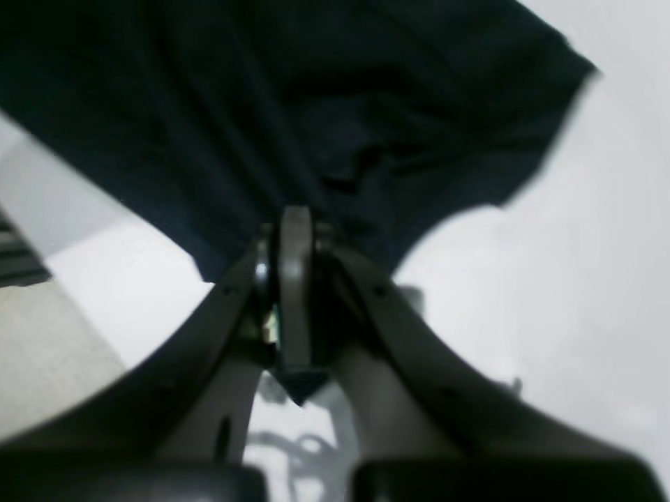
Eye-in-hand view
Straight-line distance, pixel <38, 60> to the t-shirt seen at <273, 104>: 0.175 m.
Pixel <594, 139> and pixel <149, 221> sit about 0.277 m from each other.
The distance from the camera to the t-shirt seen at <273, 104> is 0.230 m.
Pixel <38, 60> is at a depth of 0.247 m.
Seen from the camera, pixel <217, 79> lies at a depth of 0.233 m.
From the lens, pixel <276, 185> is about 0.237 m away.
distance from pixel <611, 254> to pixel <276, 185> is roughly 0.203 m
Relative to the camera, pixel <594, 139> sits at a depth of 0.229 m.
